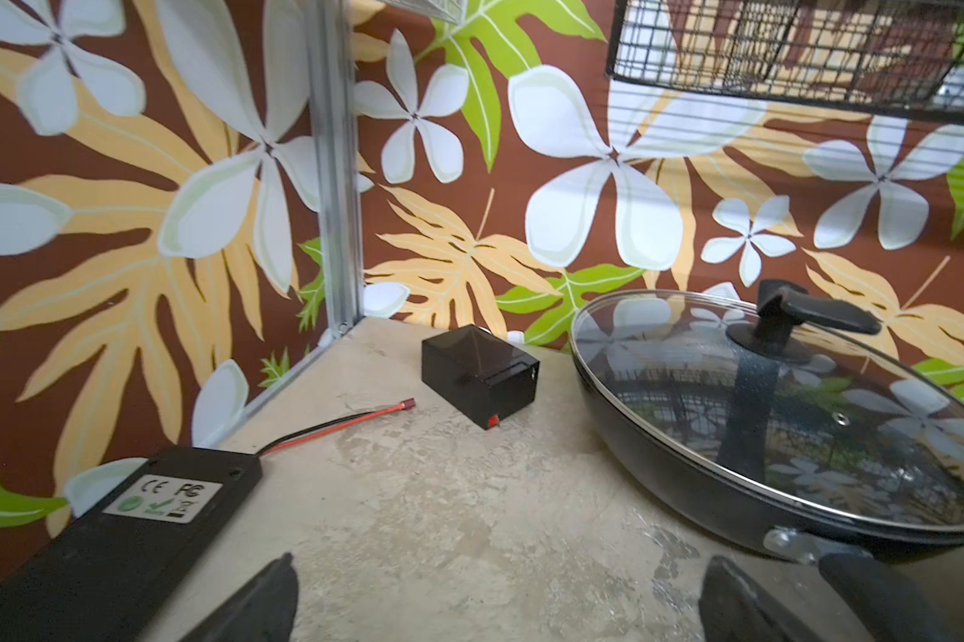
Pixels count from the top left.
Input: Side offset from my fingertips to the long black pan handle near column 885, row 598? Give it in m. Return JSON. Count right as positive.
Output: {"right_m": 0.156}
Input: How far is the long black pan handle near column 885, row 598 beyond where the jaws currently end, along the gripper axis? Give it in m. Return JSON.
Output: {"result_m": 0.044}
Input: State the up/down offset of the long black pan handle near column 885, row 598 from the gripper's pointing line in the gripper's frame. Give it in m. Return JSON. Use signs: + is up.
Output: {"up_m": -0.073}
